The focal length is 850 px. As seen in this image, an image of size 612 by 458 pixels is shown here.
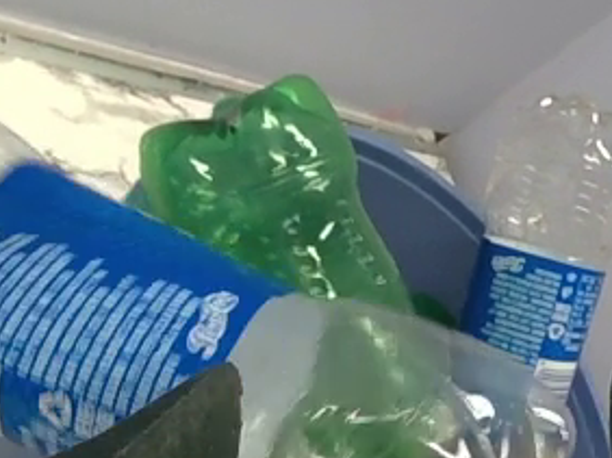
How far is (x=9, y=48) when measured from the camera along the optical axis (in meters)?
0.647

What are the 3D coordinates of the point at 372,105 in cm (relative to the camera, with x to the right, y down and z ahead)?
(7.2, -13.0, 90.7)

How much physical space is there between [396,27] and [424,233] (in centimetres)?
45.2

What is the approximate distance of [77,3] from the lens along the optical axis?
0.684 m

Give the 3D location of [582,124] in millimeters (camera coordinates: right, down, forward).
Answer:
(110, -42, 330)

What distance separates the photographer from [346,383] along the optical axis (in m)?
0.241

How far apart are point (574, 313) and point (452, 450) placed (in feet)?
0.356

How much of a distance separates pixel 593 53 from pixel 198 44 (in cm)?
40.4

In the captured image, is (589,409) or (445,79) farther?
(445,79)

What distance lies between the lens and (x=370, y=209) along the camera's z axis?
15.08 inches

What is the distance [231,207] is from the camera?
0.848 ft

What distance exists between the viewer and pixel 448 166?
1003 mm

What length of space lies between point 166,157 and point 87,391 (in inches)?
2.86

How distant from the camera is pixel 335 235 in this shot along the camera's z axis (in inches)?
10.02

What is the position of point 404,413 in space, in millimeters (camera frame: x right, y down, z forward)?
(29, 55, 249)

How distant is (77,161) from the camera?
62.9 cm

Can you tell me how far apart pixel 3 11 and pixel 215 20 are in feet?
0.521

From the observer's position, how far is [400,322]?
10.08 inches

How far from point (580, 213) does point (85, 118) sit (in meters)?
0.428
